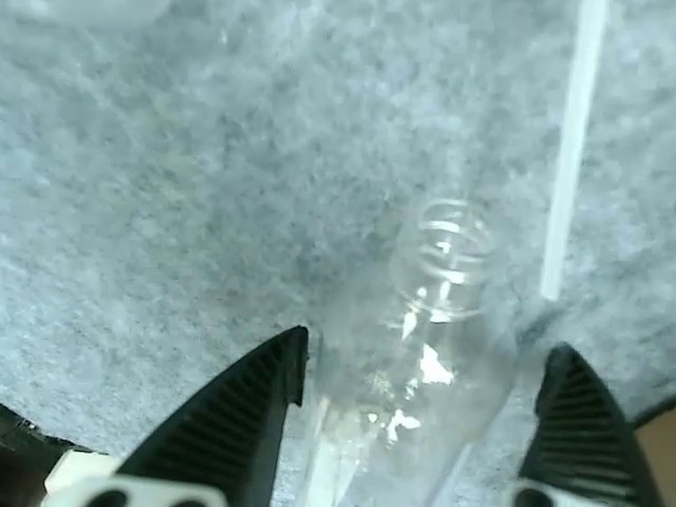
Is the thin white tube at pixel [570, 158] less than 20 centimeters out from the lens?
yes
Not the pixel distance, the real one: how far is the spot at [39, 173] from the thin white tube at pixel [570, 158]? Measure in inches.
4.7 inches
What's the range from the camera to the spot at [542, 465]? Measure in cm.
8.3 centimeters
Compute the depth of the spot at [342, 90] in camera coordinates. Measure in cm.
8.9 centimeters
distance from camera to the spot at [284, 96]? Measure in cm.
9.1 centimeters
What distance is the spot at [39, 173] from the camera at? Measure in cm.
11.5 centimeters
